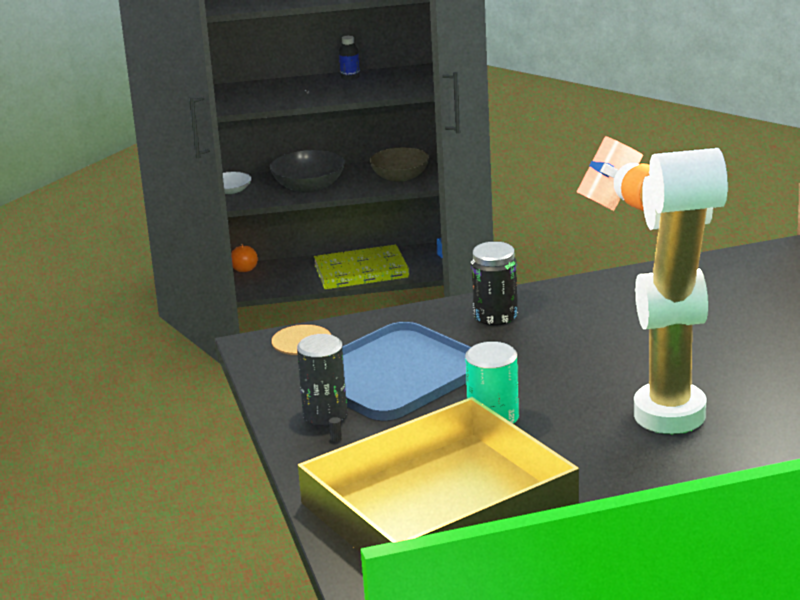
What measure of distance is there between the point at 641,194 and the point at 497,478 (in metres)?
0.50

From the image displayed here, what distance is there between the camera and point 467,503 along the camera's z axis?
8.205 ft

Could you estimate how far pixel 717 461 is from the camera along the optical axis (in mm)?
2567

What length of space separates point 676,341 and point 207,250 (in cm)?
202.7

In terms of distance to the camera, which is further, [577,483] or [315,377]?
[315,377]

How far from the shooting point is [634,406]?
2.67 meters

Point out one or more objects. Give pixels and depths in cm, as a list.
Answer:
- bin (435,477): 256.4 cm
- tray (401,370): 284.3 cm

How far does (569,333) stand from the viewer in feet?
9.60

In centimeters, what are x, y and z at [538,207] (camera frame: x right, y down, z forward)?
(39.8, -26.6, 530.5)

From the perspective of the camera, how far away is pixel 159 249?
4674 millimetres

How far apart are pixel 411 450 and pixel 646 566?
62.4 centimetres

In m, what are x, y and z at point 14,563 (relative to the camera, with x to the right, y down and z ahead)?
(-0.802, 0.548, 3.839)

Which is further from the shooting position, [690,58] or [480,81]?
[690,58]

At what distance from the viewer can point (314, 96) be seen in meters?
4.69

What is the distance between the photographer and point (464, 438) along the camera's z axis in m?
2.65

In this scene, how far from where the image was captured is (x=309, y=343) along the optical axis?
8.808ft

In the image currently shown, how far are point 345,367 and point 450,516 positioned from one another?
0.46 meters
